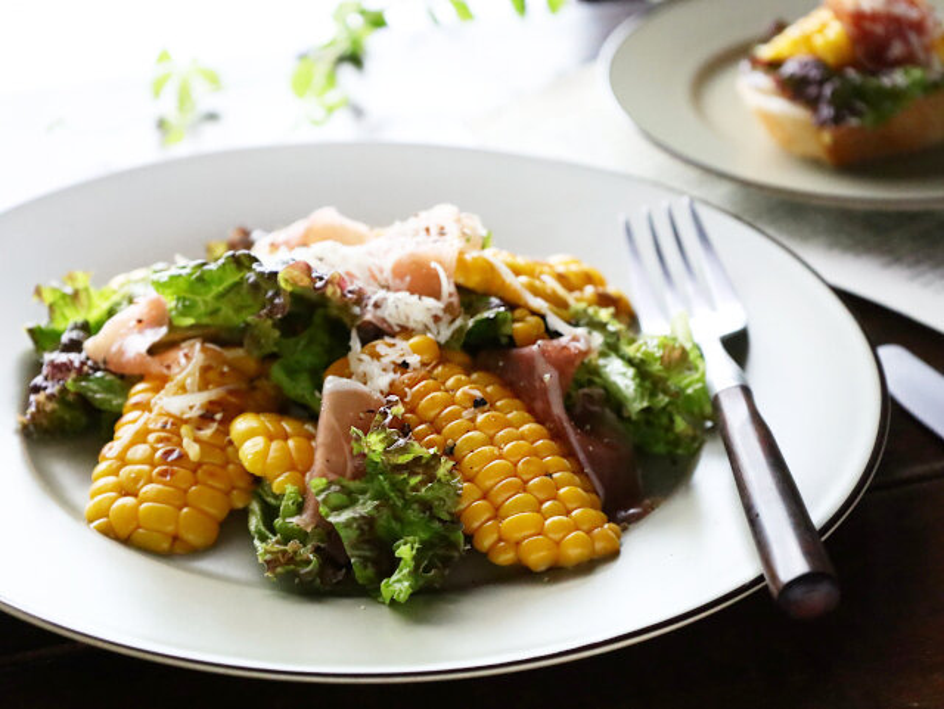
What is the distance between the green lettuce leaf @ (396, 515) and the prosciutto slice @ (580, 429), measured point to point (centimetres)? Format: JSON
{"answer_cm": 7.6}

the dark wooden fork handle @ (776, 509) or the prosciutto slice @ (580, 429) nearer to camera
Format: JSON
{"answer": "dark wooden fork handle"}

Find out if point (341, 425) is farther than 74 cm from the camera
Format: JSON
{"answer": false}

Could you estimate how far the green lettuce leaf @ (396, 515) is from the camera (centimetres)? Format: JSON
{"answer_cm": 49.1}

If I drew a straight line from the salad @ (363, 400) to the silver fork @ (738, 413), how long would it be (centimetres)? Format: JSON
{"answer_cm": 11.0}

